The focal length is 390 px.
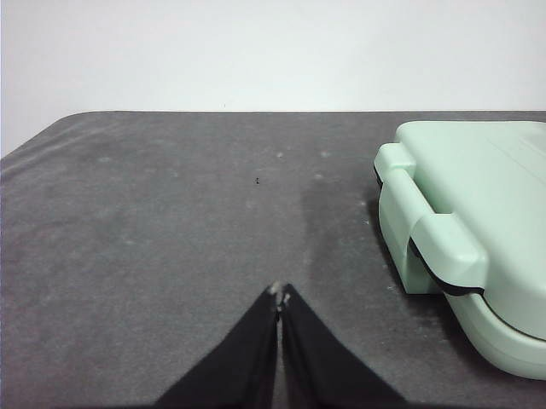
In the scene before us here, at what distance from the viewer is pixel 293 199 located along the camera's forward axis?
0.431 m

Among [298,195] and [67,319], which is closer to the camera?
[67,319]

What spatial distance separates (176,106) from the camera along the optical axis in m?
0.705

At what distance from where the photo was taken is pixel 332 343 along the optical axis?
0.085 m

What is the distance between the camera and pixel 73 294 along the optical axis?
302 mm

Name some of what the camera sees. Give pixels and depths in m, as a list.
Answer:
- grill plate (468, 231): 0.235 m

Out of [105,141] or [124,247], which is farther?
[105,141]

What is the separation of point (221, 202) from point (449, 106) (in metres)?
0.514

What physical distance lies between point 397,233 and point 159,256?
20.3 cm

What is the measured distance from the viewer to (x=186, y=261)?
0.336 metres

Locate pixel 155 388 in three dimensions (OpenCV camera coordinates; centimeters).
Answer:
(-7.4, 11.0, 23.4)

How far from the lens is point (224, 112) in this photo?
0.707 metres

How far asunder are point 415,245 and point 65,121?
2.074 feet

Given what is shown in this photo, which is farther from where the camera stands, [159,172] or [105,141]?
[105,141]

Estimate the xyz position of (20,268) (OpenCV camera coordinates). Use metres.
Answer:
(-0.218, 0.054, 0.327)

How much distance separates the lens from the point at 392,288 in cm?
30.8

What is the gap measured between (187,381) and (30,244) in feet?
1.164

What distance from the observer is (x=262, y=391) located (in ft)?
0.292
